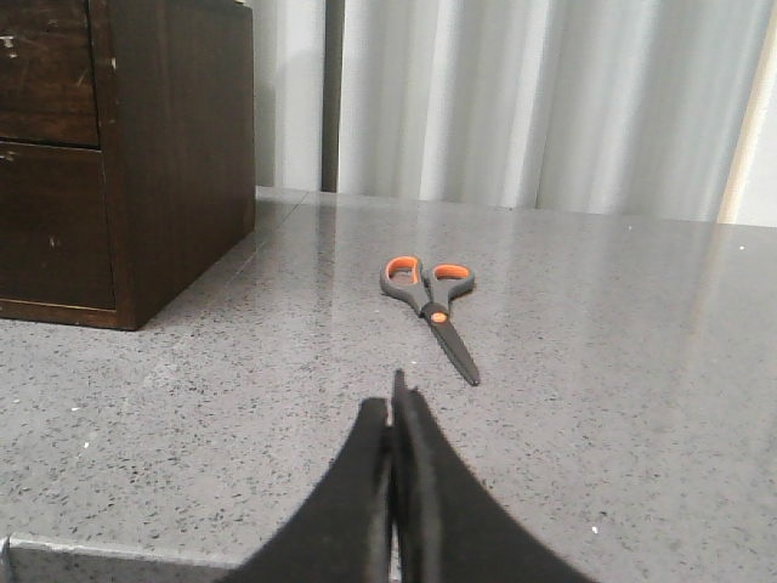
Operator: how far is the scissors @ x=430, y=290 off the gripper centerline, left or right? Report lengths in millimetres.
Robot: 30mm right
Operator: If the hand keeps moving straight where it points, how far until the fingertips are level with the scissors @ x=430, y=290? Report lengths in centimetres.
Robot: 34.0cm
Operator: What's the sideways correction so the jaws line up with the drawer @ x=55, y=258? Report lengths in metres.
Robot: 0.204m left
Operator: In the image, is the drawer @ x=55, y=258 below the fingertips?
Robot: no
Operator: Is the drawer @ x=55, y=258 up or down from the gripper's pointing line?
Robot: down
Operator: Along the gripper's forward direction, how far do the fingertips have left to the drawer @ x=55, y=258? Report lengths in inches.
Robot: 9.7in
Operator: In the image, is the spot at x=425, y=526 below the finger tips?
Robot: yes
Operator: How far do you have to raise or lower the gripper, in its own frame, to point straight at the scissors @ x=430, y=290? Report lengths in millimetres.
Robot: 104mm down
